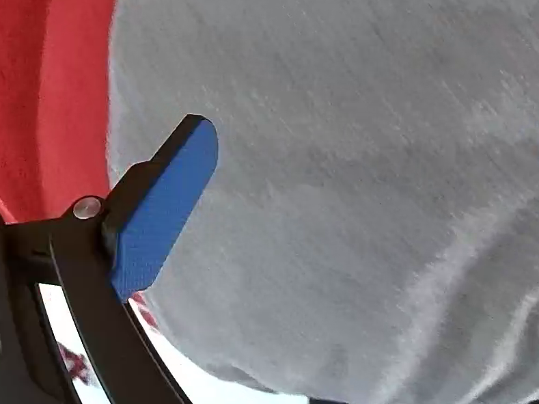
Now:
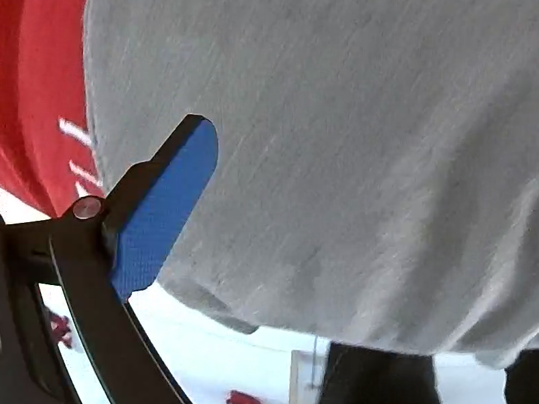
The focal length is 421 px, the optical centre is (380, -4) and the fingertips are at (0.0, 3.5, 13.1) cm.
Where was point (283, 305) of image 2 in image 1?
[312, 385]
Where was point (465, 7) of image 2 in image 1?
[474, 160]
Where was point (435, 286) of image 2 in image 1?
[446, 368]
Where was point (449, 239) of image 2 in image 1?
[457, 336]
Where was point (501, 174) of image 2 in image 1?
[503, 286]
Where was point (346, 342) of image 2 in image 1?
out of view
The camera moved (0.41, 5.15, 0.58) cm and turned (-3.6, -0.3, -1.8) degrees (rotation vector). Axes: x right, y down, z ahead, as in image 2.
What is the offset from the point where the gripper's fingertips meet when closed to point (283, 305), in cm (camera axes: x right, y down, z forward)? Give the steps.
Same point in image 1: (312, 385)
Lens distortion: too large to triangulate
Depth ≈ 16.1 cm
Right of the camera ≈ -4.7 cm
Down from the camera ≈ 15.0 cm
From the fingertips = (right, down, depth) - fingertips = (-4.7, 15.0, 16.1) - (0.0, 3.5, 13.1) = (-4.7, 11.5, 3.0) cm
If I closed now, would that point be between the fingertips? no
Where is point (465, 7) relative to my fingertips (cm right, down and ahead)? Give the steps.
Same point in image 1: (474, 160)
Lens distortion: too large to triangulate
Depth ≈ 15.0 cm
Right of the camera = (x - centre x) · depth / focal length = (465 - 380) · 15.0 / 421 = 3.0 cm
Down from the camera = (y - centre y) · depth / focal length = (7 - (-4)) · 15.0 / 421 = 0.4 cm
From the fingertips = (right, down, depth) - fingertips = (3.0, 0.4, 15.0) - (0.0, 3.5, 13.1) = (3.0, -3.1, 1.9) cm
If I closed now, would that point be between the fingertips? no
